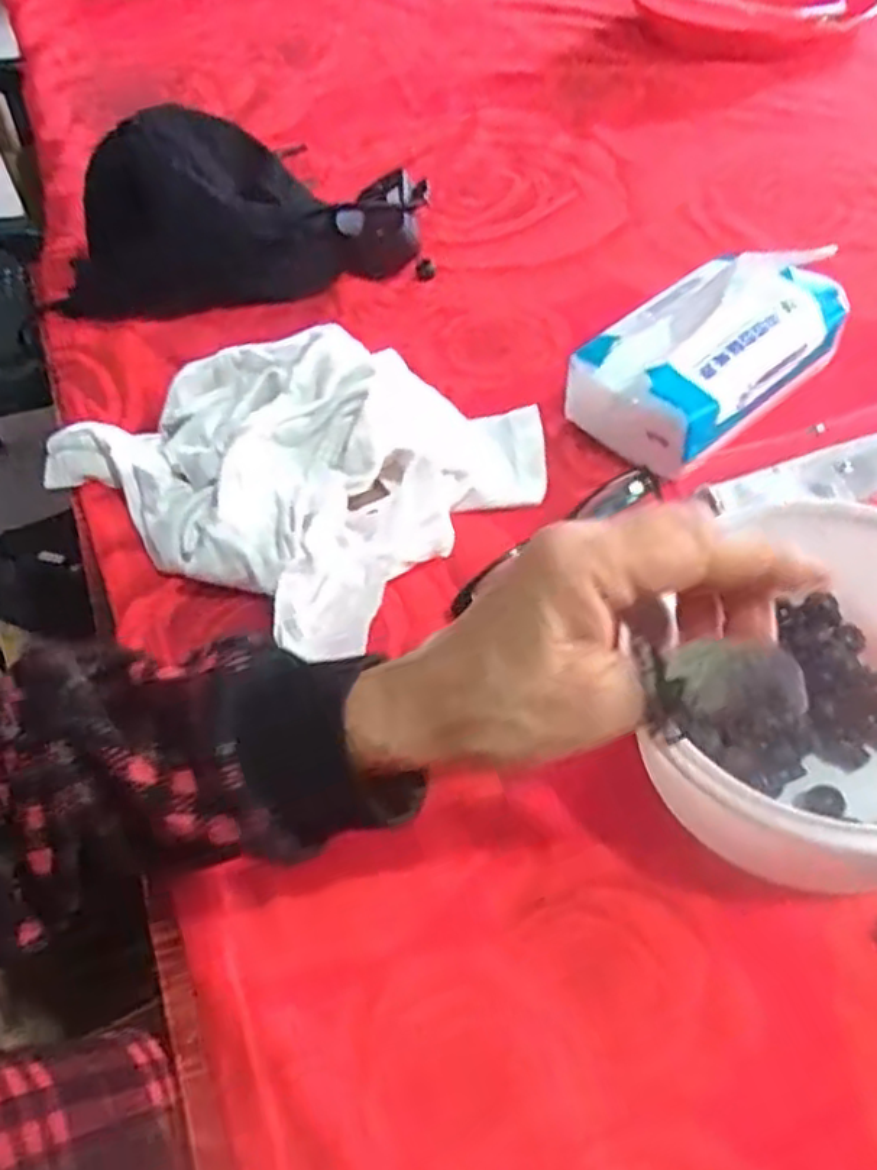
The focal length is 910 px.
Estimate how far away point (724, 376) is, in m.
0.508
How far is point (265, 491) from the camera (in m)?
0.513
